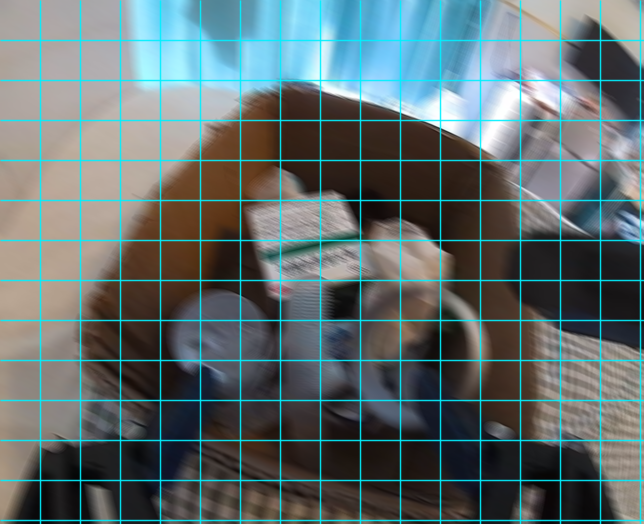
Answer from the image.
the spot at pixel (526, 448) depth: 5.6cm
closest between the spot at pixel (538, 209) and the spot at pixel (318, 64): The spot at pixel (538, 209)
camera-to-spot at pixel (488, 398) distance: 15.4cm
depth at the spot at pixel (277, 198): 26.3cm
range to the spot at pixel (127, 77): 42.7cm
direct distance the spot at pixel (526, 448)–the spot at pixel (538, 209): 51.1cm
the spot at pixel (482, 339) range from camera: 18.4cm
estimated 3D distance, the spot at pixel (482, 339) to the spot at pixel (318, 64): 206.9cm
